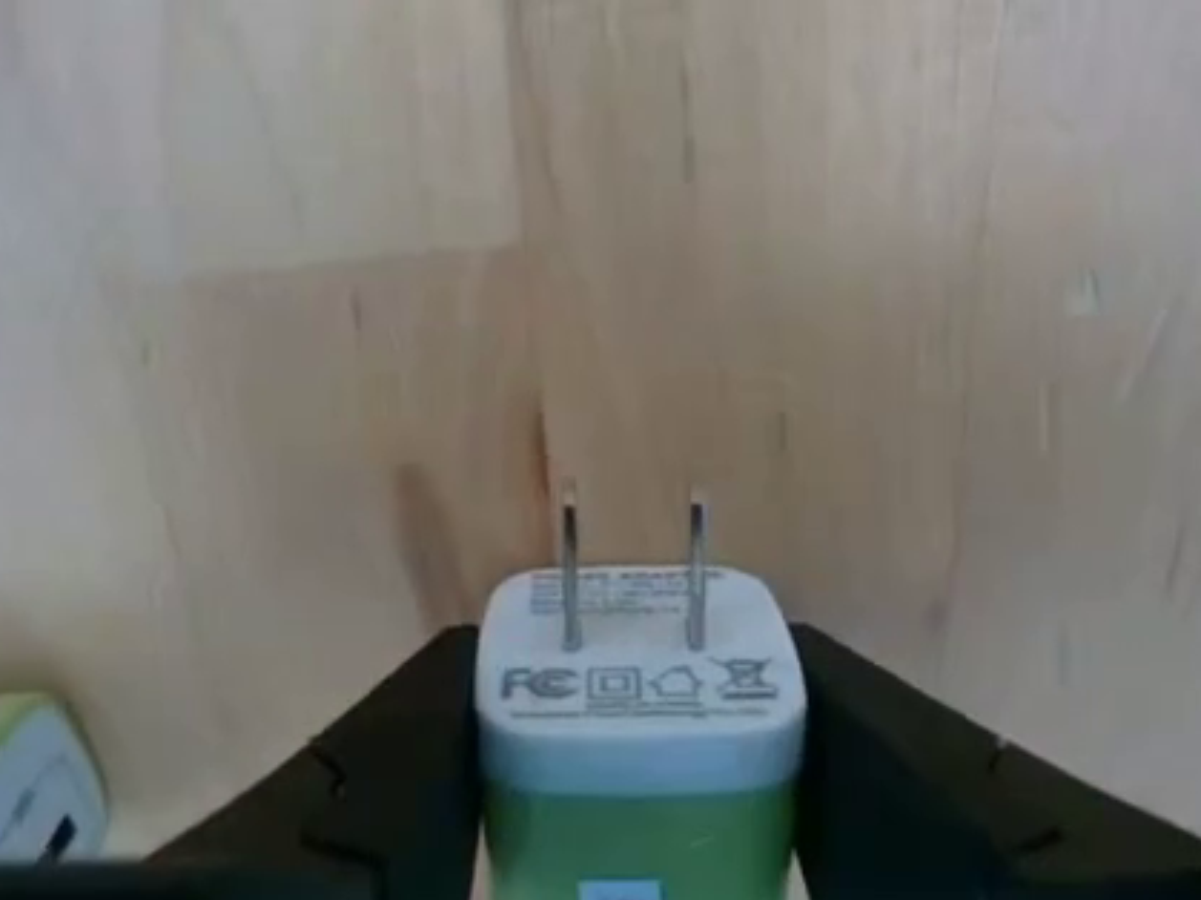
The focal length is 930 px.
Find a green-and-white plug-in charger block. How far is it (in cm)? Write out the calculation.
Pixel: (646, 720)
Endpoints: (482, 759), (798, 759)
Size in pixels = 798 - 482 = 316 px
Real size ≈ 2.9 cm
Distance = focal length × real size / size in pixels = 930 × 2.9 / 316 = 8.5 cm
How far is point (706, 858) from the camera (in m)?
0.088
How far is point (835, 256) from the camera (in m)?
0.093
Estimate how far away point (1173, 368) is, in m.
0.095
